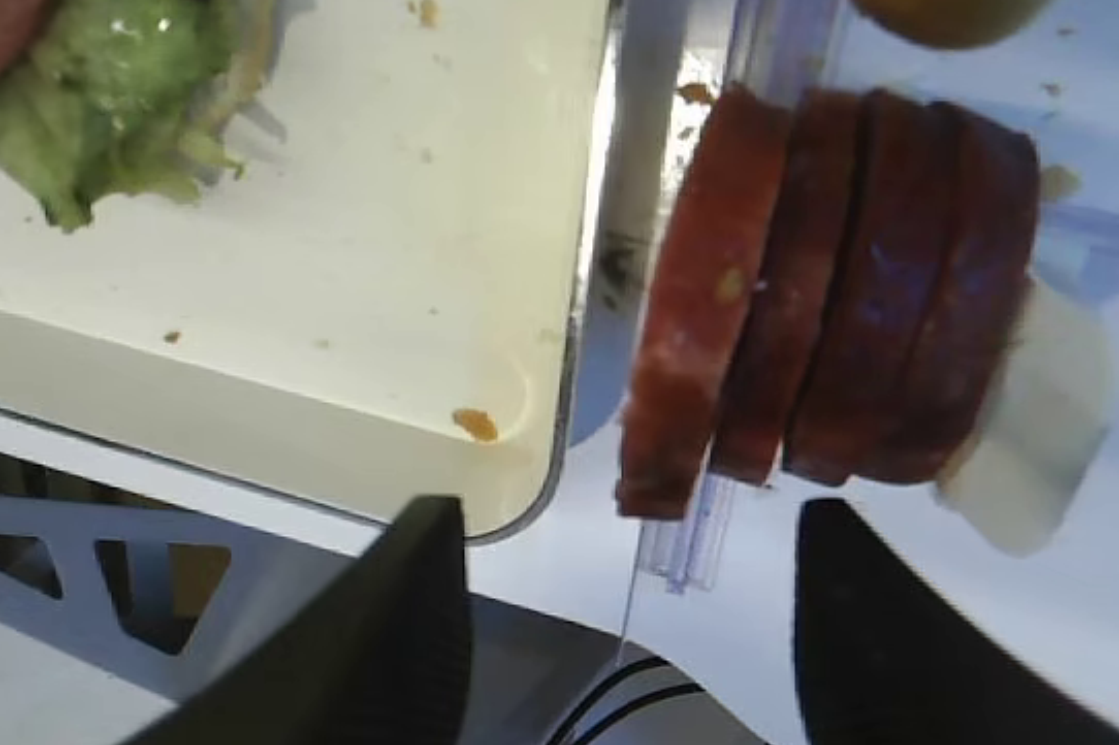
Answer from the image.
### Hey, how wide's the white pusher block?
roughly 16mm

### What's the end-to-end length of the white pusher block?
roughly 37mm

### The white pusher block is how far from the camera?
roughly 138mm

